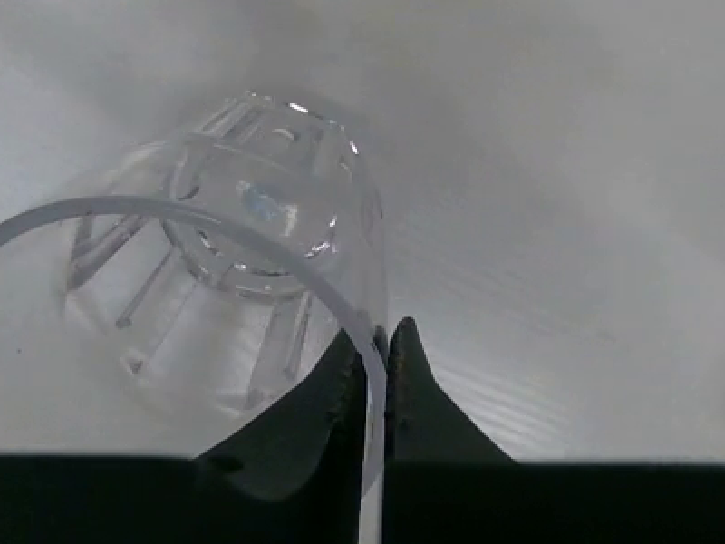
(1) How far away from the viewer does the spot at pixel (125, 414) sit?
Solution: Maybe 0.241 m.
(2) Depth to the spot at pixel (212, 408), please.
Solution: I'd say 0.244 m.
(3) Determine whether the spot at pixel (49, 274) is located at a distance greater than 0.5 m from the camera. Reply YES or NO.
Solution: NO.
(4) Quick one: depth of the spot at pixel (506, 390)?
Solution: The camera is 0.292 m from the spot at pixel (506, 390).
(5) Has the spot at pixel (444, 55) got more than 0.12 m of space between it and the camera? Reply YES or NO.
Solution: YES.
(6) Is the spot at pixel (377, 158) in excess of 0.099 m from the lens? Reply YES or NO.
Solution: YES.
